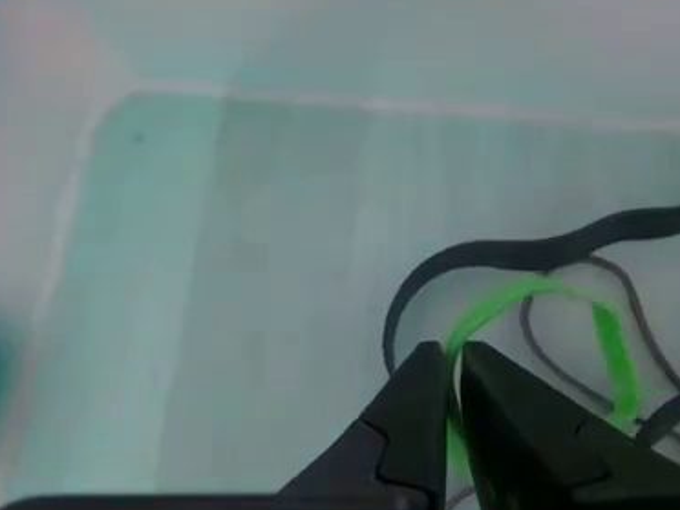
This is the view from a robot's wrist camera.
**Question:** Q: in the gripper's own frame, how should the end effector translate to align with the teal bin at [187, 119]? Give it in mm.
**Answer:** 76 left, 32 up

